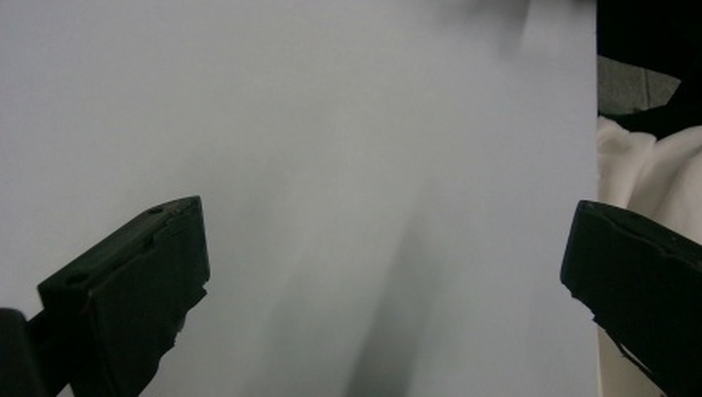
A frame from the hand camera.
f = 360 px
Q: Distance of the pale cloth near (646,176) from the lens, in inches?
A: 9.2 inches.
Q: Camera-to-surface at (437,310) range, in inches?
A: 5.9 inches.
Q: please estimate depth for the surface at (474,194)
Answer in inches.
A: 7.2 inches.
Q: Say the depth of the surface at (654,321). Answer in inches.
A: 2.6 inches.
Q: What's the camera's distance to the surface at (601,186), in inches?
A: 9.1 inches.
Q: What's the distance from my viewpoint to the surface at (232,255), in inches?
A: 5.7 inches.
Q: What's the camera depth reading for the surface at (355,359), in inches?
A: 5.3 inches.
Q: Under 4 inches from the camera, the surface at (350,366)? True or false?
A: False.
